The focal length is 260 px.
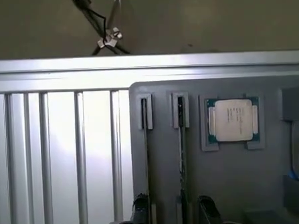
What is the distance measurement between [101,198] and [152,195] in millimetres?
61

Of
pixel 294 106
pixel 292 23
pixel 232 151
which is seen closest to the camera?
pixel 294 106

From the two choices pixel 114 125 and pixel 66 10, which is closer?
pixel 114 125

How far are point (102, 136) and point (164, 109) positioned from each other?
0.253 feet

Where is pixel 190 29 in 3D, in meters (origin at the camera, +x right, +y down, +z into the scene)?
(0.179, -0.362, 1.178)

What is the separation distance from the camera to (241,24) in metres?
1.179

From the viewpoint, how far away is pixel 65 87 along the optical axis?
0.949ft

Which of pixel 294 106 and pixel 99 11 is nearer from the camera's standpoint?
pixel 294 106

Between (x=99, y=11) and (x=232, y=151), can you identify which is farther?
(x=99, y=11)

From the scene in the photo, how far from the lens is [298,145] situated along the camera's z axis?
0.256 meters

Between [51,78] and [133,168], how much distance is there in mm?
133

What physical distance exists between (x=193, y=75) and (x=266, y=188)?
14.3 centimetres

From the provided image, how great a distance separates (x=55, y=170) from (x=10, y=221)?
0.078m

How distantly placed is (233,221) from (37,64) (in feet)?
0.891

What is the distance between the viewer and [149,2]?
118.2 centimetres

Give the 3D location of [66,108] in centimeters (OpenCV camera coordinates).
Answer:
(-9.2, -0.4, 29.2)

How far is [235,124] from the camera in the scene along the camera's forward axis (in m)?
0.263

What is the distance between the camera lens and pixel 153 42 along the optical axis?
1.174 m

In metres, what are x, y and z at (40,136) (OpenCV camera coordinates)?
(-0.122, 0.028, 0.291)

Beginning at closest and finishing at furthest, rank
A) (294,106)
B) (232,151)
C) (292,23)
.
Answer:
1. (294,106)
2. (232,151)
3. (292,23)

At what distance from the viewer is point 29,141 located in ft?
0.957

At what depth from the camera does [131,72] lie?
0.290 meters

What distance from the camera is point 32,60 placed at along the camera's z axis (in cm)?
28.9
